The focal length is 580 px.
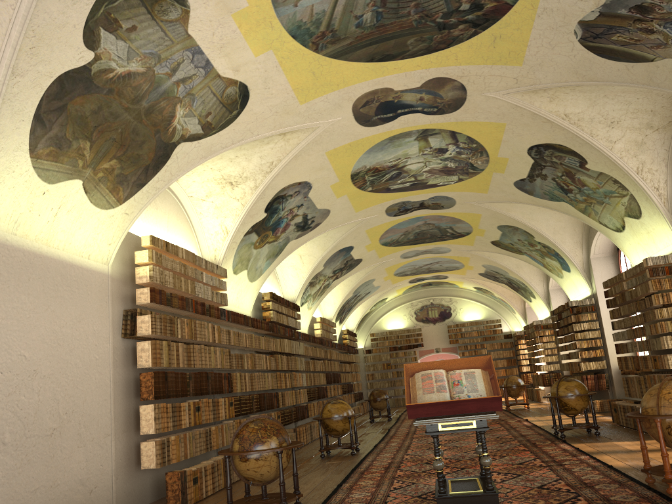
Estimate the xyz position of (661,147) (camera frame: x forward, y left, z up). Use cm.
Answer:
(1264, -708, 253)

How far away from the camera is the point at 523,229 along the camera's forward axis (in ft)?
69.0

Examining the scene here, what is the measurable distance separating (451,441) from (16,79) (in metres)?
12.7

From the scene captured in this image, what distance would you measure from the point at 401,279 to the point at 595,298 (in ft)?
47.3

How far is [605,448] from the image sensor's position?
1167 centimetres

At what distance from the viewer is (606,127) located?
40.9 ft

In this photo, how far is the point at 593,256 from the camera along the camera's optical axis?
805 inches

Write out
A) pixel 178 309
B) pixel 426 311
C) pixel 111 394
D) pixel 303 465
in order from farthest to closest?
1. pixel 426 311
2. pixel 303 465
3. pixel 178 309
4. pixel 111 394

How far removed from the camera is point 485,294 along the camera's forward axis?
38269 millimetres

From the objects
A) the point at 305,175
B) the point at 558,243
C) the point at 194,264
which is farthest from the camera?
the point at 558,243

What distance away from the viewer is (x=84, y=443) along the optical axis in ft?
28.8

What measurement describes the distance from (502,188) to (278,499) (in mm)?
12259

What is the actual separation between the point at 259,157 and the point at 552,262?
46.5ft

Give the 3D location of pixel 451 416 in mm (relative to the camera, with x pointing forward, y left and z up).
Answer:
(7746, -1542, -2034)

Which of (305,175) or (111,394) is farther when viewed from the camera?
(305,175)

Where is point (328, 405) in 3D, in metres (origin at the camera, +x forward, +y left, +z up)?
(15.04, 0.20, -3.66)

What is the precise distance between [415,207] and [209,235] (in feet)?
27.2

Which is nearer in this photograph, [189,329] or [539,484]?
[539,484]

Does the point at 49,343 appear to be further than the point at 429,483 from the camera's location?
No

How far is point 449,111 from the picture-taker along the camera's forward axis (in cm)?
1292

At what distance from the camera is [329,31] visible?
31.2 ft

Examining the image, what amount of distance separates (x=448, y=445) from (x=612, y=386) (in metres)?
8.61

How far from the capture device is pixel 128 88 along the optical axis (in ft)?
27.7
